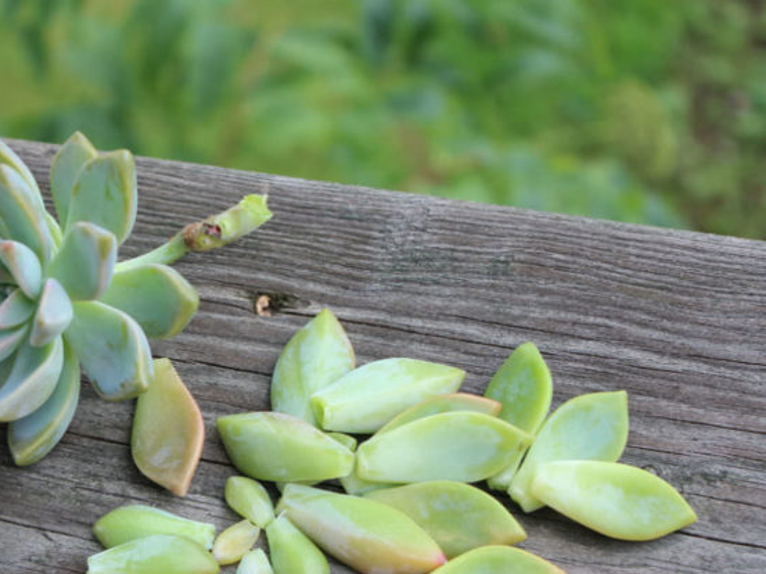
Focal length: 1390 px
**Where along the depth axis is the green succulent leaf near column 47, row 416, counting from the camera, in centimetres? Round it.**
43 centimetres

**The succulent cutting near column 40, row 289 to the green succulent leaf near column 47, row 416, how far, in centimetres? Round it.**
4 centimetres

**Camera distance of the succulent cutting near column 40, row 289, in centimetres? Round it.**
42 centimetres

